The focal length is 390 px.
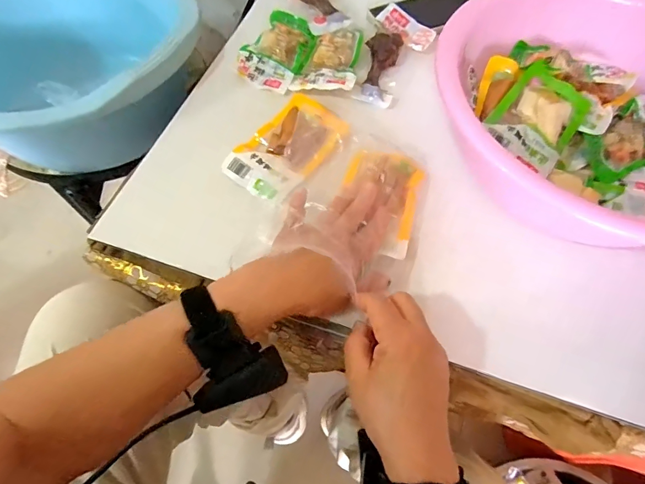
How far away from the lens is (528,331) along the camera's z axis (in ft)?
1.174

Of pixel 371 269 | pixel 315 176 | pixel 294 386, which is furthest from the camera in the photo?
pixel 294 386

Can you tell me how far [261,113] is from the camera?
454 millimetres

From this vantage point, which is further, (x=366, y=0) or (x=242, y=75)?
(x=366, y=0)

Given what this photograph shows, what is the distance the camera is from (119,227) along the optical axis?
0.396 metres

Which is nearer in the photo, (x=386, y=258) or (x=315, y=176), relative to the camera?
(x=386, y=258)

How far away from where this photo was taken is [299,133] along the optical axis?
16.86 inches

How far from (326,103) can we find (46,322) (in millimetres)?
377

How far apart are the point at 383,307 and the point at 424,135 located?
26.0cm

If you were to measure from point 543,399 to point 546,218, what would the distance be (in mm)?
178

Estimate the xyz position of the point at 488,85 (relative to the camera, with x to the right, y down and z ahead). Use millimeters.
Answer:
(178, -169, 417)

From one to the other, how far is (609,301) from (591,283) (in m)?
0.022

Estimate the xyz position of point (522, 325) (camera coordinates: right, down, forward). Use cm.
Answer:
(18.6, 7.8, 36.0)

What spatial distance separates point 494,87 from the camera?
1.360ft

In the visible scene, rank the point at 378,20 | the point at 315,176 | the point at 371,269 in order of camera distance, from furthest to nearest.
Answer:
the point at 378,20 > the point at 315,176 > the point at 371,269

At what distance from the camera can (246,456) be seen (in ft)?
2.447

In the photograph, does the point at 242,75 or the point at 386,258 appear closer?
the point at 386,258

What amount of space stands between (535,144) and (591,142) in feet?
0.287

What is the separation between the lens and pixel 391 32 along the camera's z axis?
0.522 metres

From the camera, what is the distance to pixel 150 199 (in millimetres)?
407

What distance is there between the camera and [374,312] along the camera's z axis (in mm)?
293

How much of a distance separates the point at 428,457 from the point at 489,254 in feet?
0.707

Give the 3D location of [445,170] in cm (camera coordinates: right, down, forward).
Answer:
(13.9, -8.1, 43.8)
